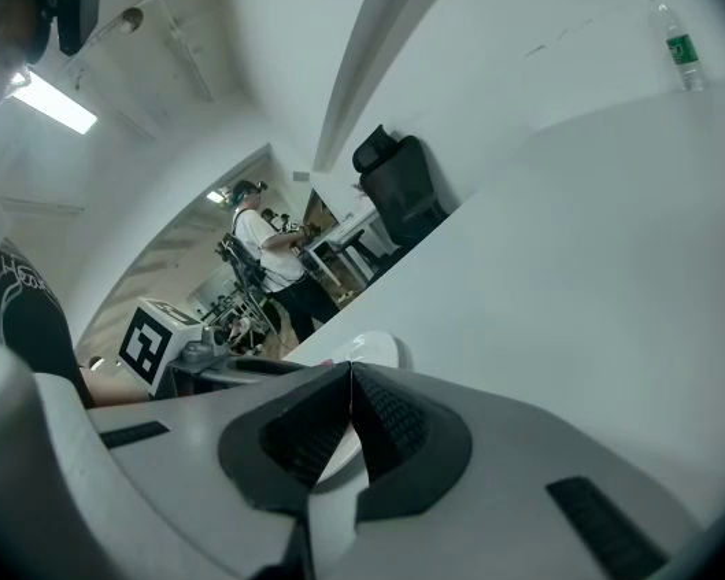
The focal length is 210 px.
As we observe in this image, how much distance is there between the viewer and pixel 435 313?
0.716 feet

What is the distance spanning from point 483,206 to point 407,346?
0.989 ft

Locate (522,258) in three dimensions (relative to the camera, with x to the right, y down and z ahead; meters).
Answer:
(0.165, -0.028, 0.183)

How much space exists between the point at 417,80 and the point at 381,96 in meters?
0.27

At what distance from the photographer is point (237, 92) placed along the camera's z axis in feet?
5.22

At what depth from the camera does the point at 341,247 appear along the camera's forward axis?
1.19 metres

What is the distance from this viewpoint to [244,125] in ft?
5.73

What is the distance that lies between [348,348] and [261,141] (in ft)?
8.67

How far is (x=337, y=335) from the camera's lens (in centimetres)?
32.5

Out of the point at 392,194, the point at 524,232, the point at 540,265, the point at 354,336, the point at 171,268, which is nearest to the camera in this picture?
the point at 540,265

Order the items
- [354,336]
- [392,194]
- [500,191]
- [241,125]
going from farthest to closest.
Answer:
[241,125] > [392,194] > [500,191] > [354,336]

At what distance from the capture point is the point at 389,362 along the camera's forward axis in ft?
0.61

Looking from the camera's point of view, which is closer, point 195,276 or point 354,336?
point 354,336

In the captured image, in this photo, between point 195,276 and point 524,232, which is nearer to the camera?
point 524,232

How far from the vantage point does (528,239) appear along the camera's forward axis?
195 mm

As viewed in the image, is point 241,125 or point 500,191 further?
point 241,125

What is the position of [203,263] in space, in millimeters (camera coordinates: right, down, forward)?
(-3543, -503, 3899)

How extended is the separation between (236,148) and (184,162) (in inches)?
25.74

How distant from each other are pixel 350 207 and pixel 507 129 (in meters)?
1.94

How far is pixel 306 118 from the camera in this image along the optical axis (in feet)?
4.08

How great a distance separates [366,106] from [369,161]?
33.1 cm

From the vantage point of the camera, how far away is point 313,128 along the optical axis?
1286 millimetres

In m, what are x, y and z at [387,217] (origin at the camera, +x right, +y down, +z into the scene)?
(0.162, -0.466, 1.278)
